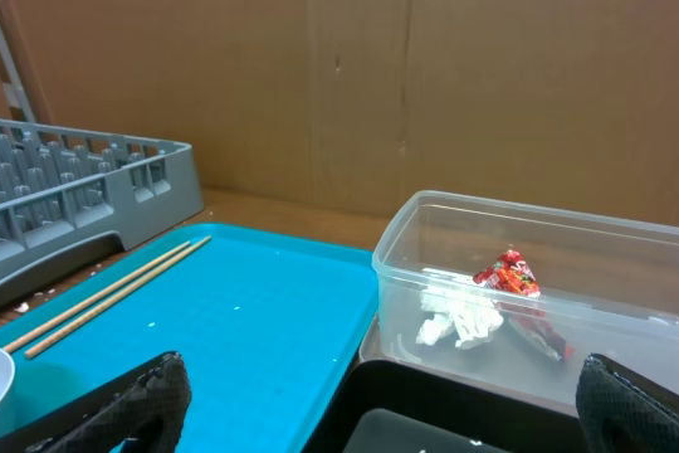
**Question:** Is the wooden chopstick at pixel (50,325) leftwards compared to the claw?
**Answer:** Yes

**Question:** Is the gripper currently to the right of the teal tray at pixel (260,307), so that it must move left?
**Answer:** Yes

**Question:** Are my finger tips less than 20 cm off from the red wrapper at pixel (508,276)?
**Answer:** No

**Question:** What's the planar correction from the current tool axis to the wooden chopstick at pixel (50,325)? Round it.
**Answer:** Left 31 cm, down 17 cm

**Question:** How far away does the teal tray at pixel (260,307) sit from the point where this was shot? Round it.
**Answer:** Approximately 42 cm

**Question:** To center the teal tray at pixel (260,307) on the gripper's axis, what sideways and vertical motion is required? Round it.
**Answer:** Left 13 cm, down 18 cm

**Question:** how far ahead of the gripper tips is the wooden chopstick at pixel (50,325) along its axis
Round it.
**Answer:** Approximately 23 cm

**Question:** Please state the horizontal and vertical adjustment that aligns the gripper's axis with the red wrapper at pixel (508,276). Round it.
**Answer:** Right 13 cm, down 15 cm

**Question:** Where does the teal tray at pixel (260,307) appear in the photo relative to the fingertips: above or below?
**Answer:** Above

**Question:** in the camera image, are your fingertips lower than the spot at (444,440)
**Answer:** No

